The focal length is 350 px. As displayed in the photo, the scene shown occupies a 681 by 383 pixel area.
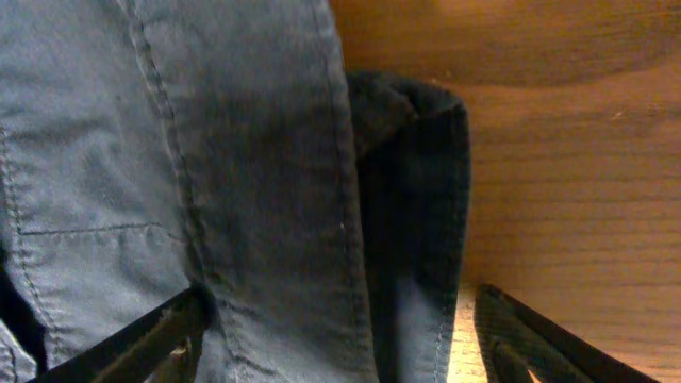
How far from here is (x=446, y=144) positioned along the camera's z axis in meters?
0.089

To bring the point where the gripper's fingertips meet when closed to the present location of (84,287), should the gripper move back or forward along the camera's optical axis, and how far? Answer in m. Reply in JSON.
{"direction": "forward", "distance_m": 0.021}

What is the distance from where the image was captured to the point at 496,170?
0.287ft

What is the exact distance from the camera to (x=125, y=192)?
0.345 feet

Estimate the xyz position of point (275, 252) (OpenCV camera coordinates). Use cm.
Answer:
(-1.7, 1.7, 9.7)

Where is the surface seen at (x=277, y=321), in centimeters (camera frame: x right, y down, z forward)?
(-1.8, 3.9, 10.3)

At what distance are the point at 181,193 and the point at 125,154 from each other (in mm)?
22

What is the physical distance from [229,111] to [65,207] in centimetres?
6.9

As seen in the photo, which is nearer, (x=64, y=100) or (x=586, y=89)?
(x=586, y=89)

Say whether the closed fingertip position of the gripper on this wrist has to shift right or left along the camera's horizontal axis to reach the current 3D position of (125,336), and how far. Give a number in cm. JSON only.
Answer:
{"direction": "left", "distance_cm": 4.2}

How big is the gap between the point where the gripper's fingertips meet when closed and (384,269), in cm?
1.9

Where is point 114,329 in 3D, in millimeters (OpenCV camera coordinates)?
(-77, 48, 118)

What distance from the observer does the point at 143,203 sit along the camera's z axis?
104 mm

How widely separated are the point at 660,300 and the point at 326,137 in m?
0.095

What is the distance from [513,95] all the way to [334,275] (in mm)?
65

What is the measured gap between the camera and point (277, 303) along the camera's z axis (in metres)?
0.101

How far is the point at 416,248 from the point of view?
98 mm

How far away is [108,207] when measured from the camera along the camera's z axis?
0.108 meters

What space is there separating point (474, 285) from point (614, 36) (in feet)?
0.224

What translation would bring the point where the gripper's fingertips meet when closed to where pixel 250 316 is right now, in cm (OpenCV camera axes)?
(-2.6, 0.3, 0.9)

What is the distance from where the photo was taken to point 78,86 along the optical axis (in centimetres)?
9.8

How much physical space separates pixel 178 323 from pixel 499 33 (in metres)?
0.101

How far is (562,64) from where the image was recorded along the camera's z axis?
0.079m
